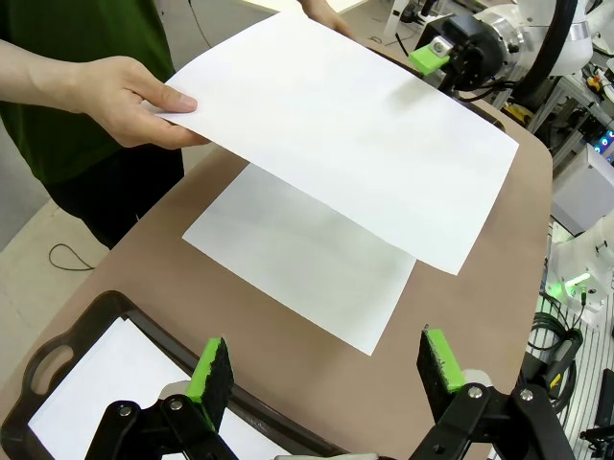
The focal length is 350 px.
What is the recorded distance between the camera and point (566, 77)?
1.413 metres

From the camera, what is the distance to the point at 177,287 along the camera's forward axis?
0.420 m

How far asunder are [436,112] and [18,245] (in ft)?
5.879

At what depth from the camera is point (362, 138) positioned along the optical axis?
296 mm

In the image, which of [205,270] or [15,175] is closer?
[205,270]

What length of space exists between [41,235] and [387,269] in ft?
5.248

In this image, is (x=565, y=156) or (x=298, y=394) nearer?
(x=298, y=394)

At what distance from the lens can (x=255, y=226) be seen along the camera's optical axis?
481mm

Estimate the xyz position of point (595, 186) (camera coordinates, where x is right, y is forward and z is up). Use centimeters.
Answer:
(173.0, 153.7, 28.4)

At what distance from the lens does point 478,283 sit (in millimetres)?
497

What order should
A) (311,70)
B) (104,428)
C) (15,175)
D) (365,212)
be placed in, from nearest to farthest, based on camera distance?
(104,428) < (365,212) < (311,70) < (15,175)

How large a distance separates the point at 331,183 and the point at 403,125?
0.103 metres

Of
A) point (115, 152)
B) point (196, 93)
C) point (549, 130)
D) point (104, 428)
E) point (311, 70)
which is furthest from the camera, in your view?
point (549, 130)

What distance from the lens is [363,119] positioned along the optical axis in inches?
12.03

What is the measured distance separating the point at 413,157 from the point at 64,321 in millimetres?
455

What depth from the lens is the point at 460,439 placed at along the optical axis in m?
0.076

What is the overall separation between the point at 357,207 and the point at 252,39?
0.734ft

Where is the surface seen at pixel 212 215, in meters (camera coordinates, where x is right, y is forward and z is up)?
(-0.131, 0.479, 0.027)

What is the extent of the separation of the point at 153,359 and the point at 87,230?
1301 millimetres

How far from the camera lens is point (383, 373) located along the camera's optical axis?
409 mm

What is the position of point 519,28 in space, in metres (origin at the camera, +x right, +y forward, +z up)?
(0.274, 0.326, 0.263)

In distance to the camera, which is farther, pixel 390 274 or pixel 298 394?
pixel 390 274

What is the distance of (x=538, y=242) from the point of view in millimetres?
563
